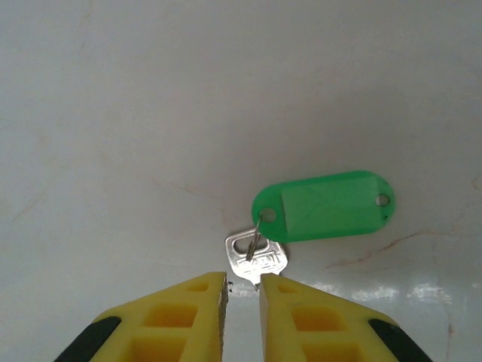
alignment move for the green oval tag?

29 millimetres right and 18 millimetres up

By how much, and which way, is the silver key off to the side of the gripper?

5 millimetres right

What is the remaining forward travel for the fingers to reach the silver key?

23 millimetres

